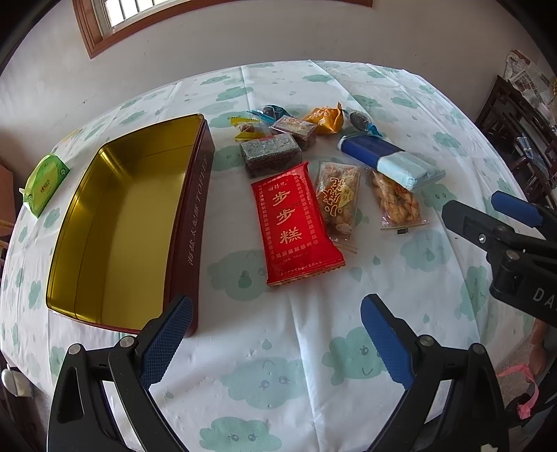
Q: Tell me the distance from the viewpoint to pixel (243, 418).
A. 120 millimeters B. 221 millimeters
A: A
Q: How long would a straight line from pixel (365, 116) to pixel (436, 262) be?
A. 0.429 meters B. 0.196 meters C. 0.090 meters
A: B
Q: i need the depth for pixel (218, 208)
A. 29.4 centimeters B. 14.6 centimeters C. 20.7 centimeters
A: C
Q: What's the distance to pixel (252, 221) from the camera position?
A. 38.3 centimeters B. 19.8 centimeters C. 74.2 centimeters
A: B
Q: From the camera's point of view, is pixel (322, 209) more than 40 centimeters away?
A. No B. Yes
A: A
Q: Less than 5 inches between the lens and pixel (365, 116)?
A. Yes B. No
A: B
